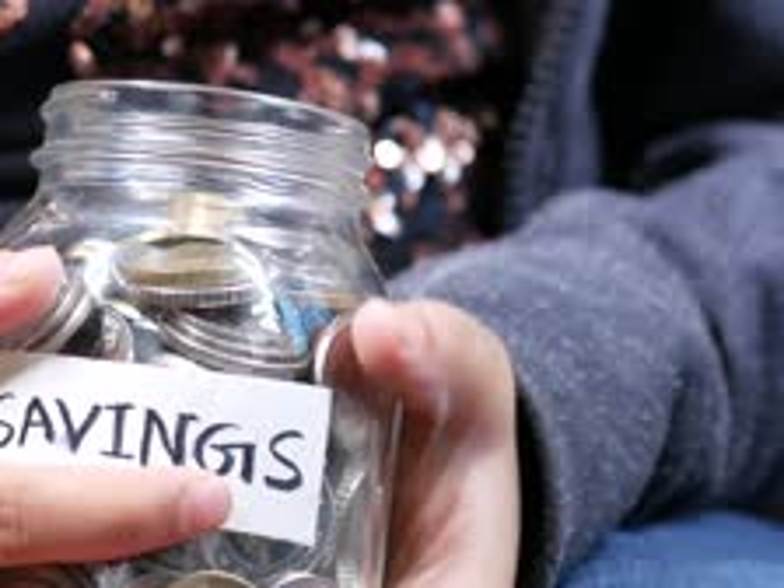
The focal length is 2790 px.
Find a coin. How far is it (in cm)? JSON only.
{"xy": [187, 274], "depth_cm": 48.1}
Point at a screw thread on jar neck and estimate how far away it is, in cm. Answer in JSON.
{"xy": [201, 141], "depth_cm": 49.9}
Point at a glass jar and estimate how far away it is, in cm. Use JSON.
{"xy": [204, 383], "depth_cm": 47.0}
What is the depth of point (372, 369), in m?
0.489
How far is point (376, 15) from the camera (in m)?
0.676
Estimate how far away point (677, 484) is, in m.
0.638
